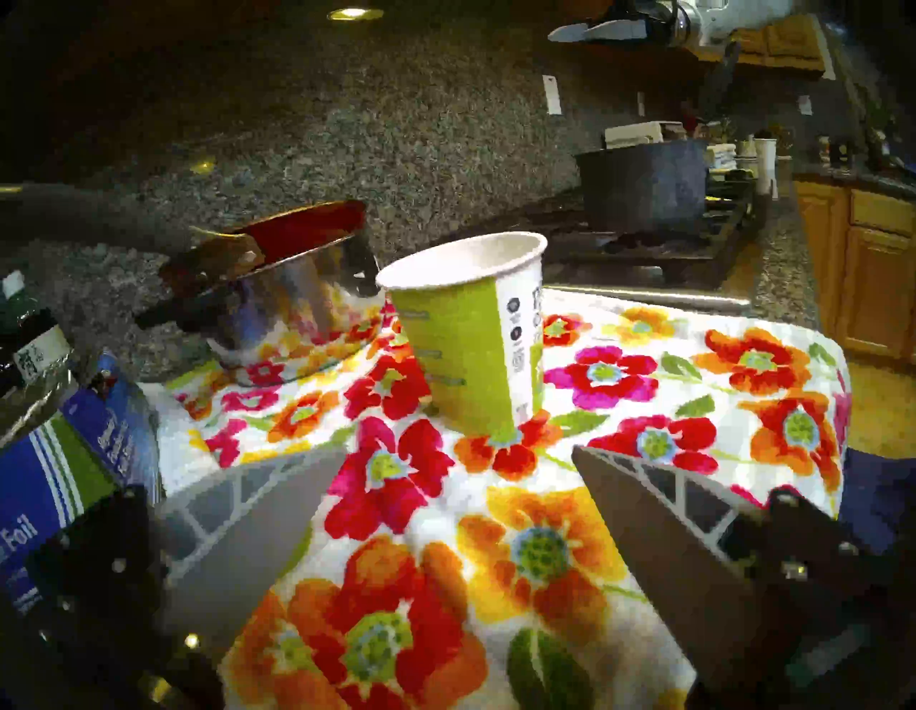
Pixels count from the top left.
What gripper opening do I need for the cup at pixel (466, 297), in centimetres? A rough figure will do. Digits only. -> 7
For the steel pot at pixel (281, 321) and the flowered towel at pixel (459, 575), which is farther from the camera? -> steel pot
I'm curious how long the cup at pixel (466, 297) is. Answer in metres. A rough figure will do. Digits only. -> 0.11
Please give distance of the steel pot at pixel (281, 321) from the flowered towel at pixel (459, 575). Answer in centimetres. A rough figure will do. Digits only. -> 24
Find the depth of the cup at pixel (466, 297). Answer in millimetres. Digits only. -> 147
